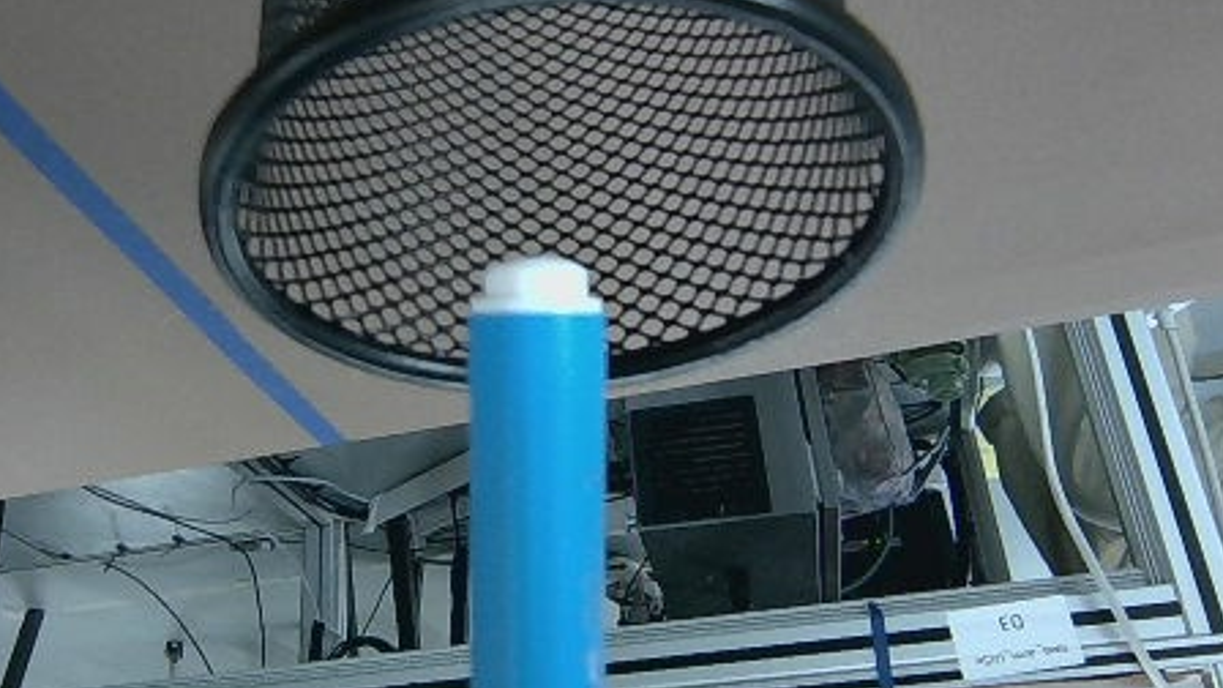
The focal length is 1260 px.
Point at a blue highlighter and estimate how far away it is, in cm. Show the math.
Pixel: (539, 331)
Edges: (473, 634), (601, 634)
Span in pixels = 601 - 473 = 128 px
Real span ≈ 1.3 cm
Depth = focal length × real span / span in pixels = 1260 × 1.3 / 128 = 12.8 cm
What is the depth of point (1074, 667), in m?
0.88
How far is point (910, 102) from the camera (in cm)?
14.2
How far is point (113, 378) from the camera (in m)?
0.40
